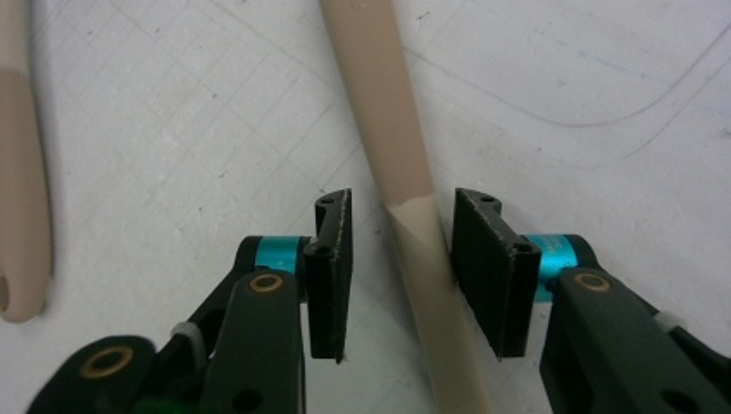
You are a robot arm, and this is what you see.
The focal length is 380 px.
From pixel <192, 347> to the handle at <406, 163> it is 6.3 centimeters.
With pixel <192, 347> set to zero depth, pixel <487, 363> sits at 2.5 centimeters.
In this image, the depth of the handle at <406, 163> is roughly 9.7 centimeters.
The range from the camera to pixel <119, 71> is 17.6 centimeters.
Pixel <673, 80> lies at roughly 10.1 centimeters from the camera.
